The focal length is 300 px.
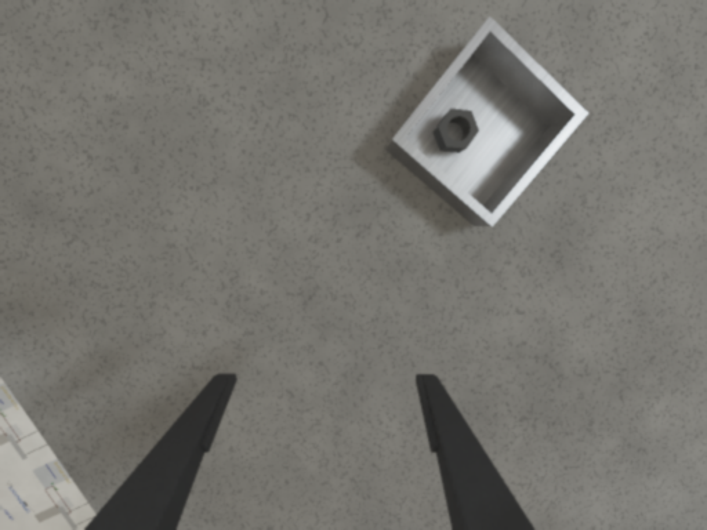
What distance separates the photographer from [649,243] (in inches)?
9.62

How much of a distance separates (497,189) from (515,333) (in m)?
0.119

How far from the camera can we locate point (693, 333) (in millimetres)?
257

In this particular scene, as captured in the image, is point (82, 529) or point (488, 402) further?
point (82, 529)

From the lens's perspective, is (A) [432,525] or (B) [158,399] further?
(A) [432,525]

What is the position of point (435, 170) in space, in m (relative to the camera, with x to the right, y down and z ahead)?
(0.055, -0.063, 0.201)

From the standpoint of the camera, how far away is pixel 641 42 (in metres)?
0.223

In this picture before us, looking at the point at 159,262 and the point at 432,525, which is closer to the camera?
the point at 159,262

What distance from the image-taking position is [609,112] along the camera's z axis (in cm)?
22.9

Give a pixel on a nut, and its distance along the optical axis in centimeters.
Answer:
[463, 123], 21.7 centimeters

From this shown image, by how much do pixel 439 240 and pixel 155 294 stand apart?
227mm

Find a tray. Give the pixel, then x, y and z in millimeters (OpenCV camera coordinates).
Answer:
[506,122], at (114, -107, 224)

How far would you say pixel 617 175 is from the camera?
0.773ft

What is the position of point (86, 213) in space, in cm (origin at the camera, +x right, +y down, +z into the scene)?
(-19.9, -3.9, 22.3)

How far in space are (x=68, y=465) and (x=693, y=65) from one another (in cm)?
58.9

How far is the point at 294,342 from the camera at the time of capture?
243 millimetres

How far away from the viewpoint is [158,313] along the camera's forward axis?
23.5cm

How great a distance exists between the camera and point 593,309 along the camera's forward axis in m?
0.250

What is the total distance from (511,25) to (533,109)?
62 millimetres
